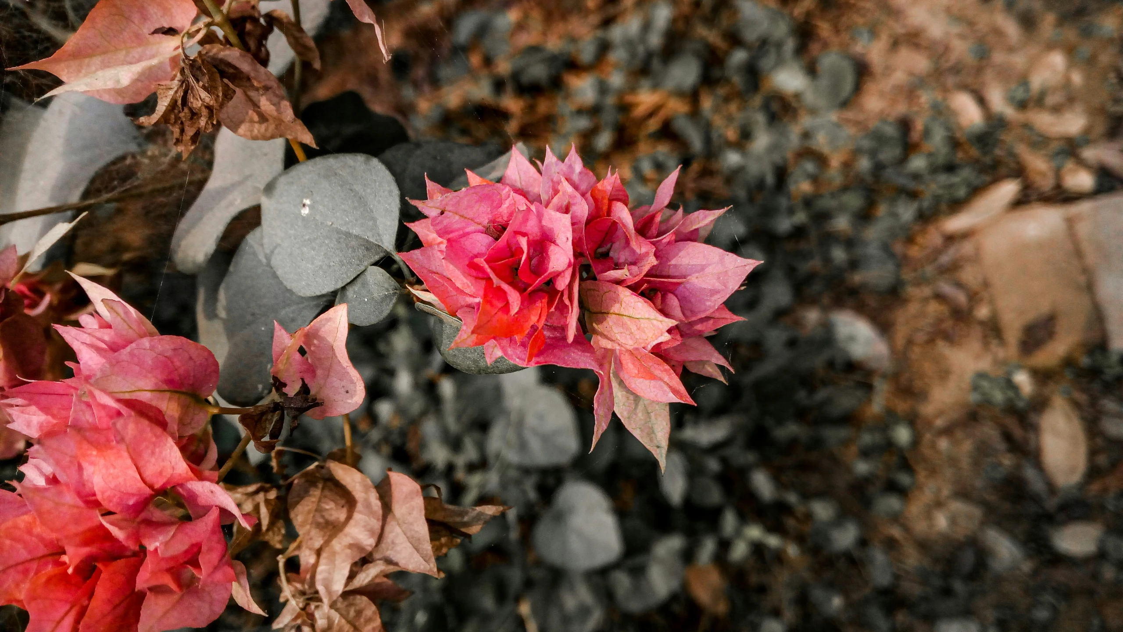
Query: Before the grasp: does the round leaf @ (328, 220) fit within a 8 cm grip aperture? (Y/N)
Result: Y.
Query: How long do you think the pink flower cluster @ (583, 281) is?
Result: About 8.9 cm.
